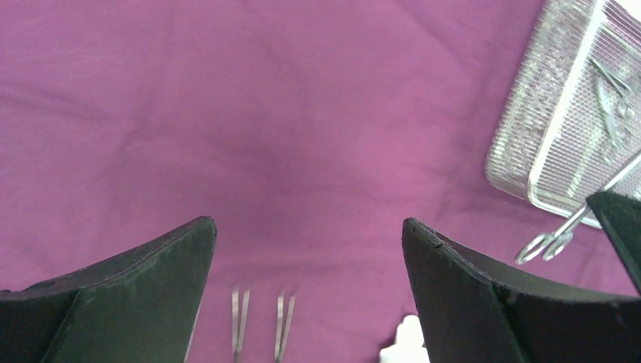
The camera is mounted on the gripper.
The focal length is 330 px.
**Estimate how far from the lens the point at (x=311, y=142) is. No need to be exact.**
12 in.

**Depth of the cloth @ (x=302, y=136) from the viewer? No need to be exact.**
12 in.

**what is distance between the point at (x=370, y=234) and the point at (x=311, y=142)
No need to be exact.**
5 in.

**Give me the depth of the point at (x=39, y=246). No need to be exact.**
10 in.

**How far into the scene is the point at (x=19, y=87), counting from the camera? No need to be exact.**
9 in.

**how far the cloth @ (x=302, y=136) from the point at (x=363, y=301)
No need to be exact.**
8 in.

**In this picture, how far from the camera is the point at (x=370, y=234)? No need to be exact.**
14 in.

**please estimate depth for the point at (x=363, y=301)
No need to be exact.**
14 in.

